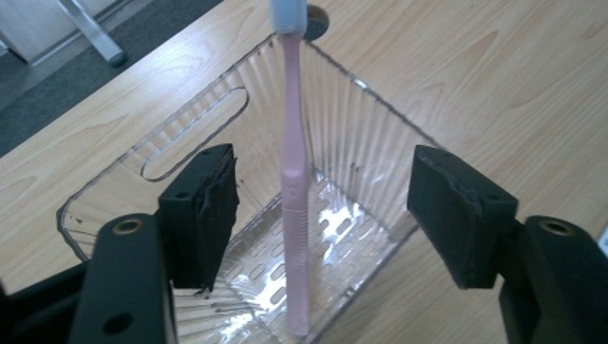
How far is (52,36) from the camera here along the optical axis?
122.2 centimetres

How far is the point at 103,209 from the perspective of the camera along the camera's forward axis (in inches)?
4.59

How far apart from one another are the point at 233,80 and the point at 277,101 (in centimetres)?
3.0

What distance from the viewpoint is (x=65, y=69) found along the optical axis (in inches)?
45.09

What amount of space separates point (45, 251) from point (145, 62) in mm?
175

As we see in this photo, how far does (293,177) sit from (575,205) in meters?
0.188

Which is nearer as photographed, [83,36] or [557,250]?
[557,250]

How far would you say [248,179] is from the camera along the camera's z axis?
17.7 centimetres

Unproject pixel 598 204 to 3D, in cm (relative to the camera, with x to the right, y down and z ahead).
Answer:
(18.5, 2.0, 19.4)

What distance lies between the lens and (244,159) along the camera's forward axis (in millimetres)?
161

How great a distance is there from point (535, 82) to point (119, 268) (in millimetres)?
286

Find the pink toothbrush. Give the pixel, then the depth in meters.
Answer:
(294,194), 0.131 meters

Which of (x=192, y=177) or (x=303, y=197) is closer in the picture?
(x=192, y=177)

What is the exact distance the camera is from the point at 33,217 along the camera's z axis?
233mm

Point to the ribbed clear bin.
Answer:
[359,129]

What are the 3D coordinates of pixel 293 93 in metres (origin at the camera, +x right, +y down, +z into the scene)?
(-0.005, -0.033, 0.129)

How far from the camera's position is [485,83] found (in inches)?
9.34

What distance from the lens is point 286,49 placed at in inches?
4.75
